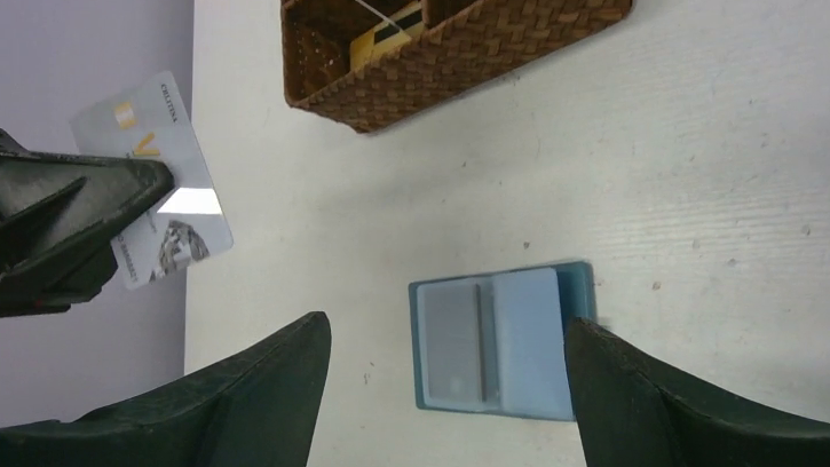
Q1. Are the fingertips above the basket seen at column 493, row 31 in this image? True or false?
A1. false

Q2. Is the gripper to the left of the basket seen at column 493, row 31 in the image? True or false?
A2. true

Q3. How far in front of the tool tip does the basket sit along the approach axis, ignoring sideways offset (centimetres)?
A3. 23.4

